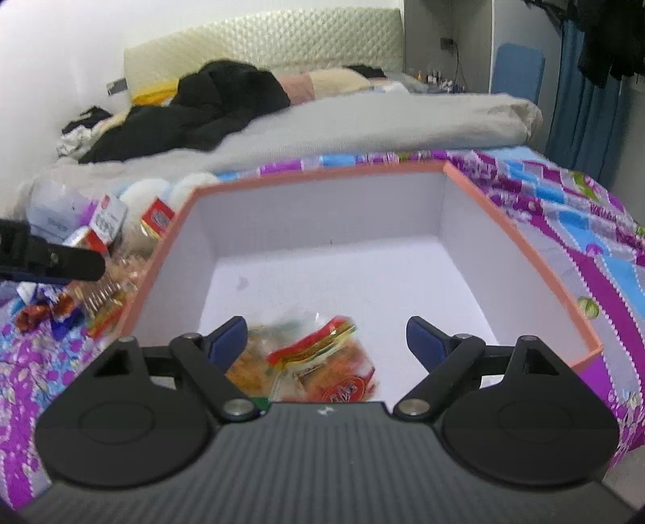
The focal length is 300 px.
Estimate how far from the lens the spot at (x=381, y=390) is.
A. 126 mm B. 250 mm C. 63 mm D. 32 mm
B
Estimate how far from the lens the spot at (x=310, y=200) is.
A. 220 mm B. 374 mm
B
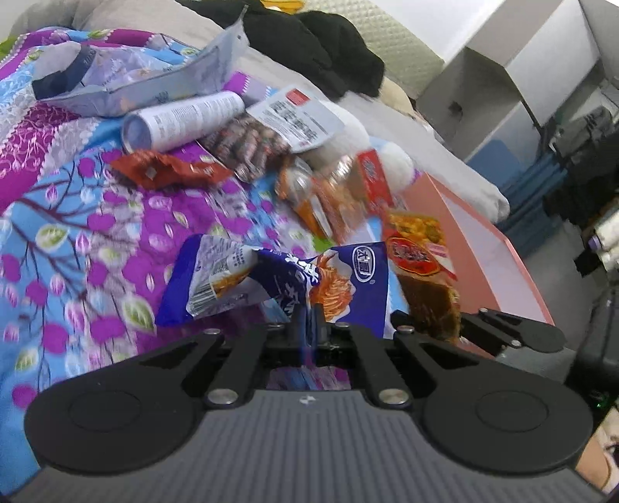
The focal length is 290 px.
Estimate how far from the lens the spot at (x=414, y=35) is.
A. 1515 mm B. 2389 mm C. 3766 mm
A
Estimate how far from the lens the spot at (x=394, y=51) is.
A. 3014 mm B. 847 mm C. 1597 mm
C
